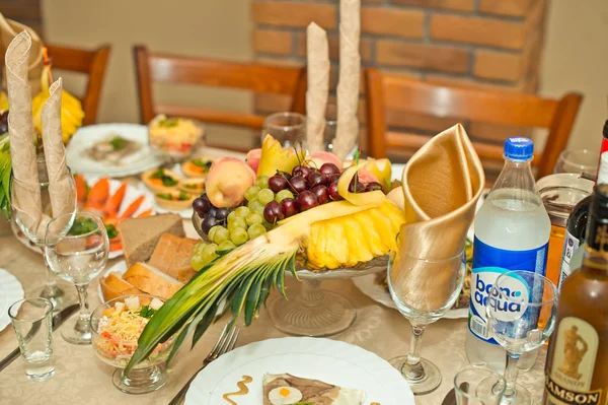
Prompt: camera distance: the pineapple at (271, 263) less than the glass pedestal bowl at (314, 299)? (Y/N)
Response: Y

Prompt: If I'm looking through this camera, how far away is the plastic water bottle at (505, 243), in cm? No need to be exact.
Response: ~134 centimeters

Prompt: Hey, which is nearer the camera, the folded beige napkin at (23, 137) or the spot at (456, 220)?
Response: The spot at (456, 220)

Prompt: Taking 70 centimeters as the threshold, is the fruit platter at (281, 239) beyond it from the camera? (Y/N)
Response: Y

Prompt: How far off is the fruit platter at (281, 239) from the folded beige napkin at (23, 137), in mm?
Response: ~428 millimeters

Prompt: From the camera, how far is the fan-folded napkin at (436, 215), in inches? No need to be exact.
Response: ~54 inches

